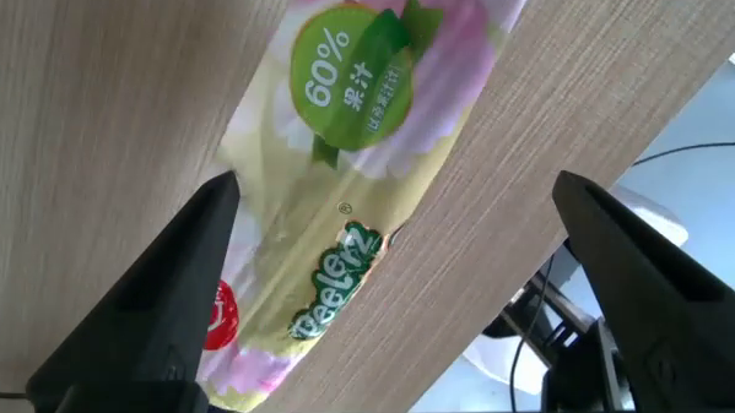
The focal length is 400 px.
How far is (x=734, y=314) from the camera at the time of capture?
71 millimetres

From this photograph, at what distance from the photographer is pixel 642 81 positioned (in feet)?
0.832

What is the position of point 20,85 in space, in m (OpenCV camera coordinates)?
(-0.224, -0.078, 0.255)

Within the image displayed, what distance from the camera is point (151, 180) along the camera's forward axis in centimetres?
28.2

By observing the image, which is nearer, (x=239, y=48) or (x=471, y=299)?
(x=239, y=48)

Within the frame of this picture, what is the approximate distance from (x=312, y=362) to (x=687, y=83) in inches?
13.44

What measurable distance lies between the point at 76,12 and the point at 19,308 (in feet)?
0.832

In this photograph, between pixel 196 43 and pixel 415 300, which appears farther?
pixel 415 300

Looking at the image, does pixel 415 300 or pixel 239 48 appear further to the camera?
pixel 415 300

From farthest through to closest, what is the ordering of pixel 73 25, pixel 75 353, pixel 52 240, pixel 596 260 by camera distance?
1. pixel 52 240
2. pixel 73 25
3. pixel 596 260
4. pixel 75 353

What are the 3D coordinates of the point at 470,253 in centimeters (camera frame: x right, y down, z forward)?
(7.7, 3.5, 30.3)

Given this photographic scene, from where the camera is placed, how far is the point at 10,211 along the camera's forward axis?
0.965 ft

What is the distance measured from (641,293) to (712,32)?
0.249m

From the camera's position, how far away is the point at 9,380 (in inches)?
14.68

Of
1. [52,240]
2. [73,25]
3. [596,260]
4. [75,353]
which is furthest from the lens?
[52,240]

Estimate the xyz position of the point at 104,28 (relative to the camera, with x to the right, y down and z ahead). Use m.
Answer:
(-0.159, -0.107, 0.240)

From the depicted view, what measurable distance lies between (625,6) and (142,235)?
355mm

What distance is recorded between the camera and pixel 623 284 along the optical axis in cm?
9.1

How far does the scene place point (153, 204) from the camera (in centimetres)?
28.9

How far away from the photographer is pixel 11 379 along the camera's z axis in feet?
1.220

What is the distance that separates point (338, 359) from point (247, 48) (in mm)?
257

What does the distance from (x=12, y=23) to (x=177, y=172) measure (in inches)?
4.92

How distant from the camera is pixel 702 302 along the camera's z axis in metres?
0.075
